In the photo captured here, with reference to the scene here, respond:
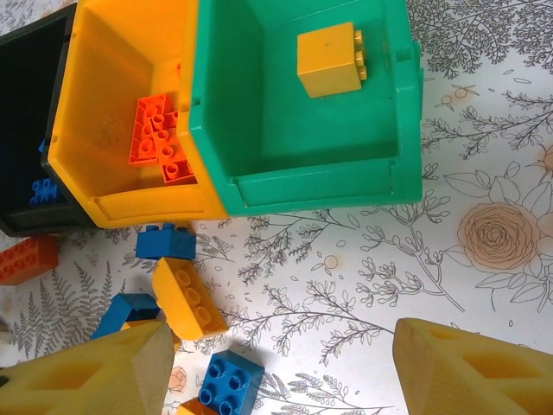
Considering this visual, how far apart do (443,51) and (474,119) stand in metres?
0.06

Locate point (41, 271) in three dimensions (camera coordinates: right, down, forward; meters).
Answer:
(-0.230, 0.062, 0.324)

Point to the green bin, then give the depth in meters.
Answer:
(320, 185), 0.195 meters

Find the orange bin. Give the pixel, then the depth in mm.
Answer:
(148, 208), 245 mm

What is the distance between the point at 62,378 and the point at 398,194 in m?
0.17

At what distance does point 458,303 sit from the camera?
0.19 meters

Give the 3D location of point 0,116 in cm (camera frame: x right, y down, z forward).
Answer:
(-26.0, -8.5, 31.2)

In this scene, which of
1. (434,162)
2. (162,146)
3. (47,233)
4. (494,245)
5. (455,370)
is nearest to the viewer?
(455,370)

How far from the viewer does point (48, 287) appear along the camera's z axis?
12.74 inches

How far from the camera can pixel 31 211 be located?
28.7cm

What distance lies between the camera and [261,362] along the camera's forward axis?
0.23 metres

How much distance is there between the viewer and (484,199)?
0.20m

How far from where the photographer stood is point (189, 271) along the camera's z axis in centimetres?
25.4

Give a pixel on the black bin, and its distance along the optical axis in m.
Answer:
(26, 104), 0.333 m

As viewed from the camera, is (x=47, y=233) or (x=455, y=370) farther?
(x=47, y=233)

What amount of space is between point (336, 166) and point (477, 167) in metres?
0.09

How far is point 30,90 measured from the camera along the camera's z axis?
33.8 cm

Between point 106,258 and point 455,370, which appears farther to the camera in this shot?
point 106,258

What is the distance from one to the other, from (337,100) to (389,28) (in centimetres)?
8.6

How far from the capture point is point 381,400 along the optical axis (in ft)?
0.63
